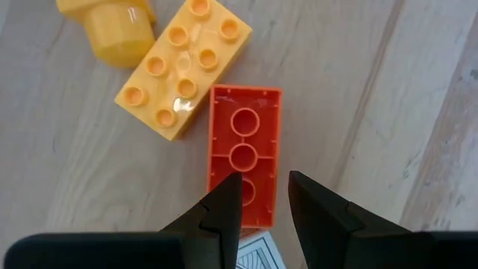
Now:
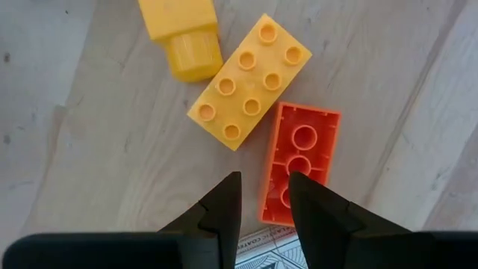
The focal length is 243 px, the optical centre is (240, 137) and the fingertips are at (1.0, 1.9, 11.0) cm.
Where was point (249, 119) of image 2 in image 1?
[183, 102]
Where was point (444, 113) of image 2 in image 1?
[407, 94]
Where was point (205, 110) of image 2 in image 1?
[132, 94]
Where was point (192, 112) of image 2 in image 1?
[118, 97]
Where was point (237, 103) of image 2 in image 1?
[169, 84]
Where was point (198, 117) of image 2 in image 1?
[125, 103]
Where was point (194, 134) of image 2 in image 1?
[132, 127]
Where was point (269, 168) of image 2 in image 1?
[209, 161]
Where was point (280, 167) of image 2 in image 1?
[222, 158]
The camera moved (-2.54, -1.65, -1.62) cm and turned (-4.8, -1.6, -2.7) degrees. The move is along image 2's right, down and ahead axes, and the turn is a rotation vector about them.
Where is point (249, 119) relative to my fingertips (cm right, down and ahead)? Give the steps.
Match in image 1: (183, 102)
Lens distortion: small
With the camera's turn undone = (183, 102) rotated by (4.8, 1.6, 2.7) degrees = (191, 79)
Parallax in x = 191 - 249 = -58 px
Pixels from centre = 191 - 240 = -49 px
Depth = (focal length · move right - pixels from centre · move ahead) / parallax = (243 · (-2.54) - (-49) · (-1.62)) / (-58) = (-617.22 - 79.38) / (-58) = -696.6 / (-58) = 12.0 cm
Right of the camera = (x - centre x) · depth / focal length = (249 - 240) · 12.0 / 243 = 0.4 cm
Down from the camera = (y - centre y) · depth / focal length = (119 - 137) · 12.0 / 243 = -0.9 cm
From the fingertips = (right, down, depth) - fingertips = (0.4, -0.9, 12.0) - (1.0, 1.9, 11.0) = (-0.6, -2.8, 1.0) cm
Would the fingertips close on that exact spot? no
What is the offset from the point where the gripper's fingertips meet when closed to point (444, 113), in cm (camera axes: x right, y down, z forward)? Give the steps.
Match in image 1: (407, 94)
Lens distortion: small
With the camera's turn undone = (407, 94) rotated by (4.8, 1.6, 2.7) degrees = (423, 80)
Parallax in y = 80 - 113 = -33 px
Pixels from centre = 80 - 137 = -57 px
Depth = (focal length · move down - pixels from centre · move ahead) / parallax = (243 · (-1.65) - (-57) · (-1.62)) / (-33) = (-400.95 - 92.34) / (-33) = -493.29 / (-33) = 14.9 cm
Right of the camera ≈ 12.7 cm
Down from the camera ≈ -1.4 cm
From the fingertips = (right, down, depth) - fingertips = (12.7, -1.4, 14.9) - (1.0, 1.9, 11.0) = (11.7, -3.3, 3.9) cm
Would the fingertips close on that exact spot? no
